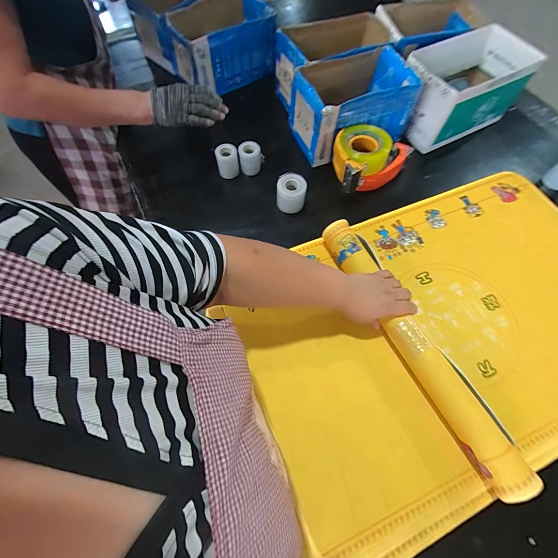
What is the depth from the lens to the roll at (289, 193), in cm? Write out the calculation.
Edge pixels: (291, 172), (291, 214)
Physical size across the line of sight ≈ 9.7 cm
Apparent size = 214 − 172 = 42 px
Focal length ≈ 280 px
Depth = focal length × physical size ÷ apparent size = 280 × 9.7 ÷ 42 = 64.7 cm
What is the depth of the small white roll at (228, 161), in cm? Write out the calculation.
Edge pixels: (223, 143), (231, 179)
Physical size across the line of sight ≈ 9.2 cm
Apparent size = √((231 − 223)² + (179 − 143)²) = 37 px
Depth = focal length × physical size ÷ apparent size = 280 × 9.2 ÷ 37 = 69.6 cm
